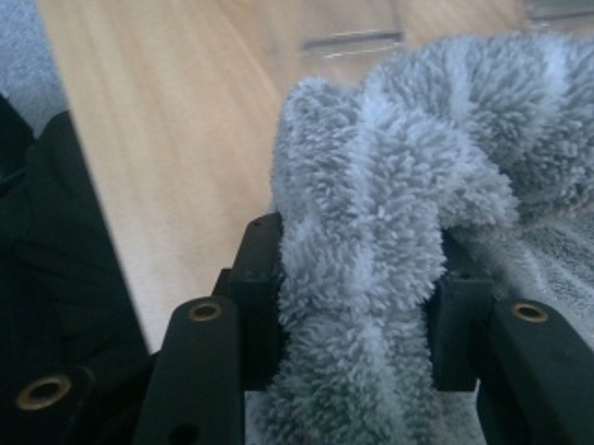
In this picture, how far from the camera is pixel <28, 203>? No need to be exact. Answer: 28 centimeters
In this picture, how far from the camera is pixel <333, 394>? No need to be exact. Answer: 7 centimeters
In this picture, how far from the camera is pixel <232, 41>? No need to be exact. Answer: 19 centimeters
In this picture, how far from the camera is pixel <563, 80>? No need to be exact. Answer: 8 centimeters
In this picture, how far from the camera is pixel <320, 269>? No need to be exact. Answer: 8 centimeters
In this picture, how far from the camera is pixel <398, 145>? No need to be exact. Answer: 8 centimeters
